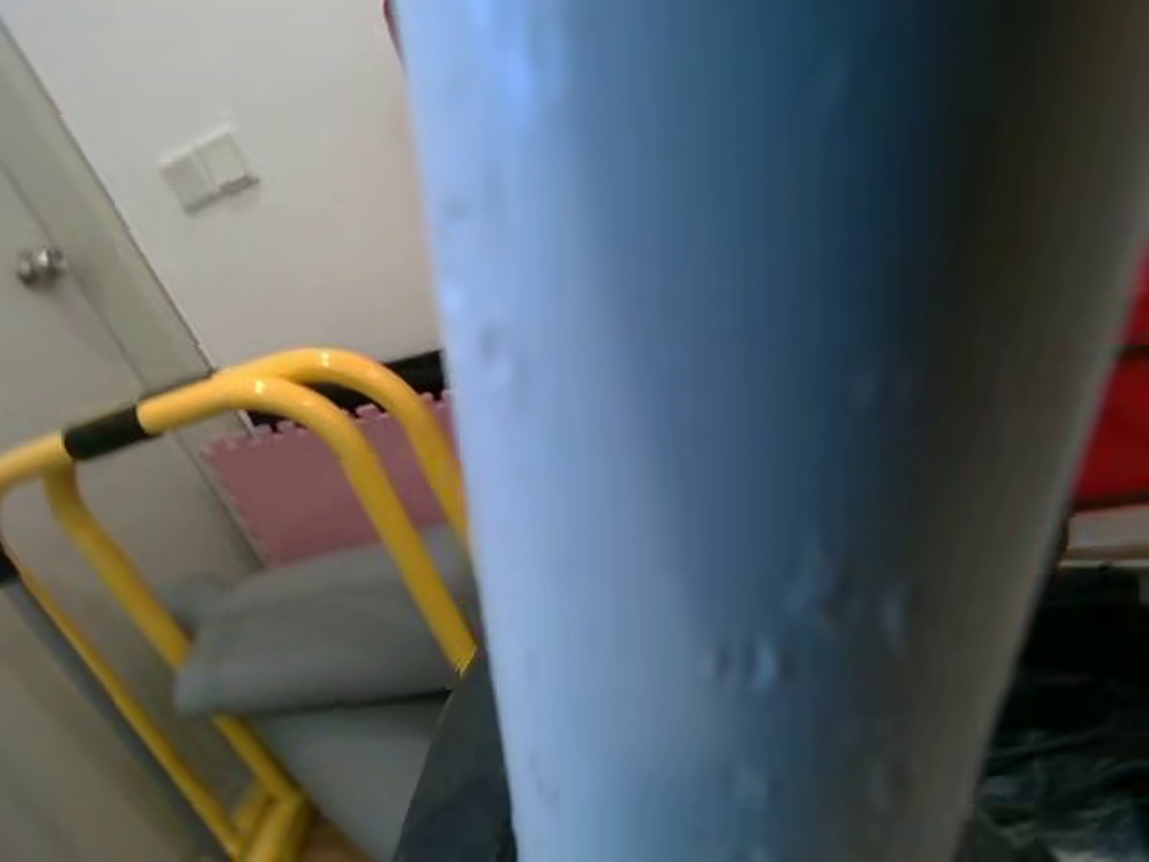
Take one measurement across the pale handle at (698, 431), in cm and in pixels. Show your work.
Actual size ≈ 6.1 cm
Endpoints: (458, 431), (1087, 431)
Size in pixels = 1087 - 458 = 629 px
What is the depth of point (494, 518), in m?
0.076
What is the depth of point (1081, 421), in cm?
6.8
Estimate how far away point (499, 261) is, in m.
0.062
